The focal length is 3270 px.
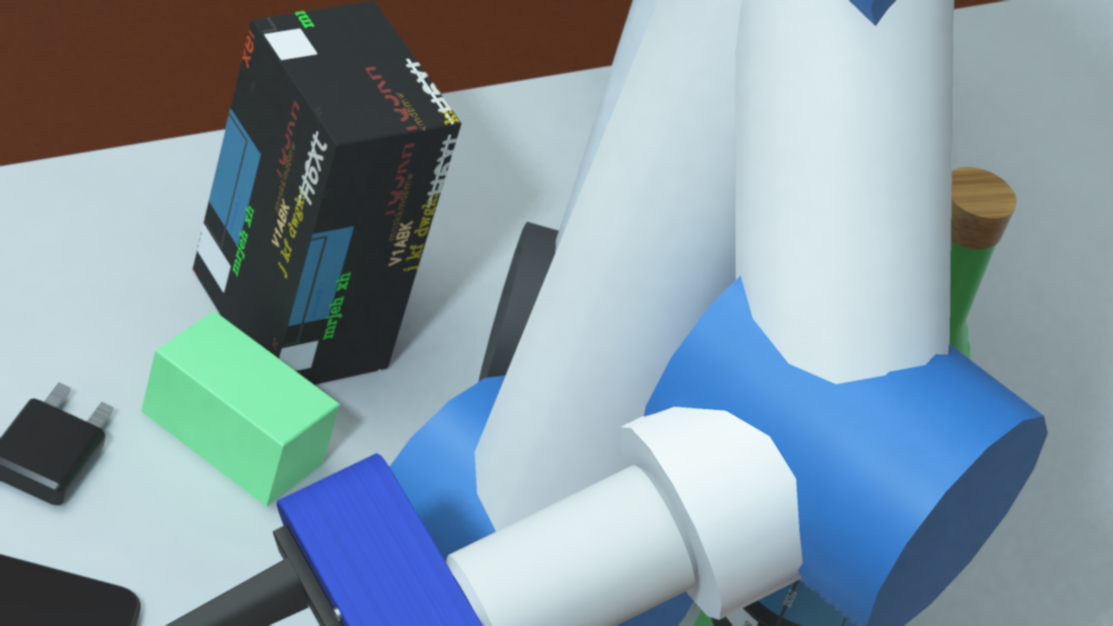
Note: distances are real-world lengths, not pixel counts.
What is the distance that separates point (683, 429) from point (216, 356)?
41.7 cm

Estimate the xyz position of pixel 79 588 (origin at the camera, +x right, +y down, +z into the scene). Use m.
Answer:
(-0.207, 0.120, 1.421)

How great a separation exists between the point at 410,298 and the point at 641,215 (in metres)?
0.45

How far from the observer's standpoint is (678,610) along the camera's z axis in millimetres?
1334

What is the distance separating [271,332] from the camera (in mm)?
1530

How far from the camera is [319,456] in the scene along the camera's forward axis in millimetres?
1512

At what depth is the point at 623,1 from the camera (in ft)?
9.99

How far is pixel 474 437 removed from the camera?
4.242 ft

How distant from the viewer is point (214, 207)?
61.36 inches

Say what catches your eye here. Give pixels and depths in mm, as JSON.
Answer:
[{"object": "box", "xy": [324, 189], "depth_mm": 1457}]

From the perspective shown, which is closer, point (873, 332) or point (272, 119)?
point (873, 332)

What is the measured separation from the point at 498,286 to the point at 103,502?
0.26 meters

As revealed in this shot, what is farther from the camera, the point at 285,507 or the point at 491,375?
the point at 491,375

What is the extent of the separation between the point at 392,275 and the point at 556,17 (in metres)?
1.50

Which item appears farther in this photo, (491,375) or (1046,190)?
(1046,190)

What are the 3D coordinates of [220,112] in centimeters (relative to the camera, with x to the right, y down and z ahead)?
(-28.7, -17.1, 279.1)

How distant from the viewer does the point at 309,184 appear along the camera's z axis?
4.820 feet

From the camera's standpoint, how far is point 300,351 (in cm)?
153.3
